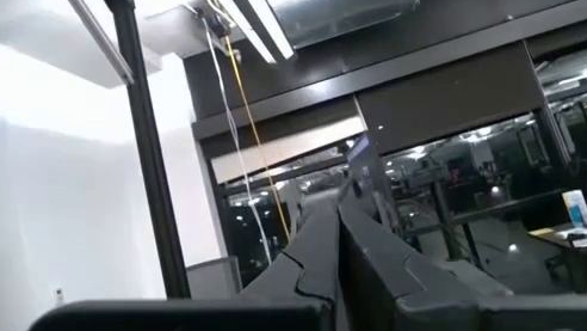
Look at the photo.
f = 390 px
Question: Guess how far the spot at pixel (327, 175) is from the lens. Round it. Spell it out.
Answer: Three hundred seventy-five centimetres

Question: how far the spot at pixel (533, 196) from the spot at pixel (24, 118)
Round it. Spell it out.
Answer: Four hundred eighteen centimetres

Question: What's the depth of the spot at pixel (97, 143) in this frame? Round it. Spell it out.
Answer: Three hundred twenty-five centimetres

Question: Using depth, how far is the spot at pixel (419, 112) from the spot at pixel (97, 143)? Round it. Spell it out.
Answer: Two hundred eighty-three centimetres

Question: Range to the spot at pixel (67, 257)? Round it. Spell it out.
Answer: Two hundred seventy-seven centimetres

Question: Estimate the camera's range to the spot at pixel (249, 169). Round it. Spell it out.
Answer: Three hundred eighty-seven centimetres

